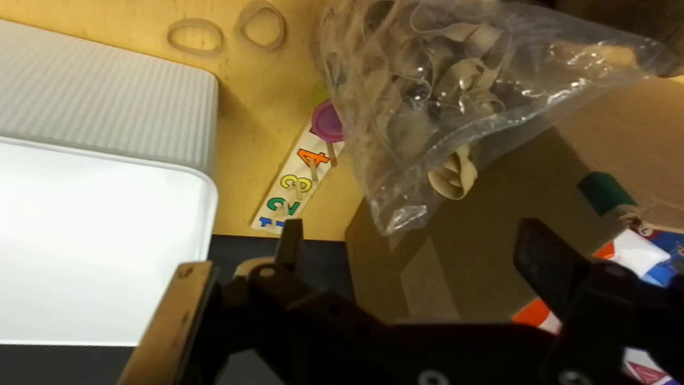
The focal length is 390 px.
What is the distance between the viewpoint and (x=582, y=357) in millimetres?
74

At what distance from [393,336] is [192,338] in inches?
1.73

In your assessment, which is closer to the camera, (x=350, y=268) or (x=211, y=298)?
(x=211, y=298)

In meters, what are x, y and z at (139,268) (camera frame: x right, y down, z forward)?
(-0.175, 0.065, 0.339)

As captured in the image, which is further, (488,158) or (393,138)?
(488,158)

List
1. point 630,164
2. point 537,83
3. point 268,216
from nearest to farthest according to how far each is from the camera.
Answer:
point 537,83
point 630,164
point 268,216

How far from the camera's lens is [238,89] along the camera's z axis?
40.6 centimetres

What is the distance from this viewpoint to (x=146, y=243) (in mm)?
318

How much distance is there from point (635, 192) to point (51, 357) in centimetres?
58.9

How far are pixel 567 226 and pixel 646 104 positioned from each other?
0.205m

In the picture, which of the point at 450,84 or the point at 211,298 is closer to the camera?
the point at 211,298

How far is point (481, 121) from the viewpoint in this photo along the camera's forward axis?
170mm

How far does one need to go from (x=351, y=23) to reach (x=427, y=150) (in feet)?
0.380

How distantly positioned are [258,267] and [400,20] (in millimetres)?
158

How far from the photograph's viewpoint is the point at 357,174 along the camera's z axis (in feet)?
0.718

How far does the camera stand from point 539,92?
0.558 feet

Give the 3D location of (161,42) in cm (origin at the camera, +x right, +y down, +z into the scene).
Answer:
(-16.7, -13.9, 36.3)

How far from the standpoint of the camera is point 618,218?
0.682ft

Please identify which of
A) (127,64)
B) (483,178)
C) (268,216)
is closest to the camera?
(483,178)

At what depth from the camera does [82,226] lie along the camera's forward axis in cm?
29.6

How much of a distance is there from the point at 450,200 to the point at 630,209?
15.5 cm

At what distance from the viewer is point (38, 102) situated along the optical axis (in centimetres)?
27.3

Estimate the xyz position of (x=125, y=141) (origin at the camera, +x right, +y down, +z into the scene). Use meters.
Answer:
(-0.151, -0.035, 0.274)
